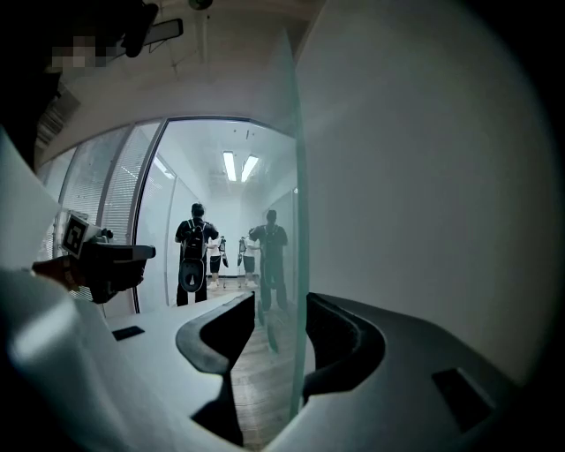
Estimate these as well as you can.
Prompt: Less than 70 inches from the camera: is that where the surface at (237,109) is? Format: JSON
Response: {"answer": true}

